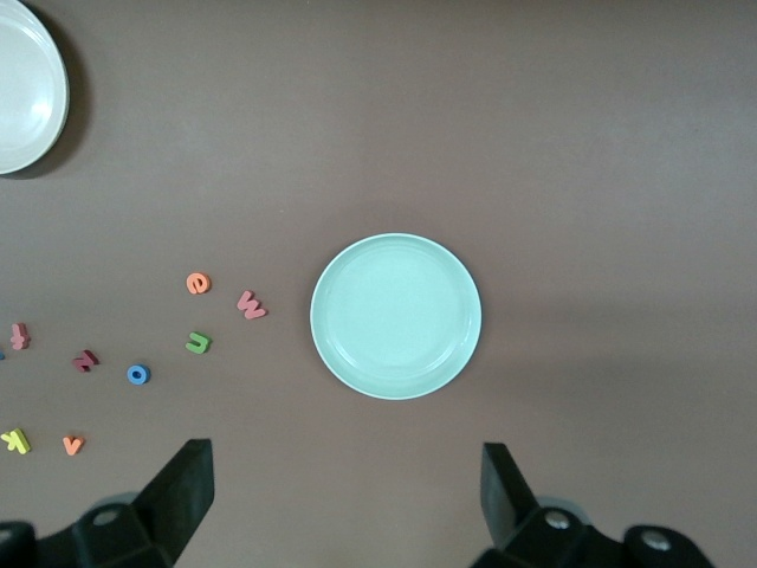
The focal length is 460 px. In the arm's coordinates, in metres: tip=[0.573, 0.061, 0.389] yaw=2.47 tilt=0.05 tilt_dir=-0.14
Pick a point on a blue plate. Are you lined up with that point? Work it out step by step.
Blue plate: pixel (395, 308)
Spot straight below the gripper: (384, 289)
Offset right in the image ≈ 0.014 m
Offset up in the image ≈ -0.022 m
Image right, in the arm's axes = (cos(yaw), sin(yaw)) = (cos(2.47), sin(2.47)) = (-0.783, 0.622)
Image up, in the arm's axes = (-sin(yaw), cos(yaw)) = (-0.622, -0.783)
Move = offset right × image right + offset up × image up = 0.014 × (-0.783, 0.622) + (-0.022) × (-0.622, -0.783) = (0.003, 0.026) m
Target = tip + move = (0.573, 0.061) + (0.003, 0.026) = (0.576, 0.087) m
Length of the move = √(0.003² + 0.026²) = 0.026 m
Lined up (within 0.02 m)? 0.026 ≥ 0.02, so no
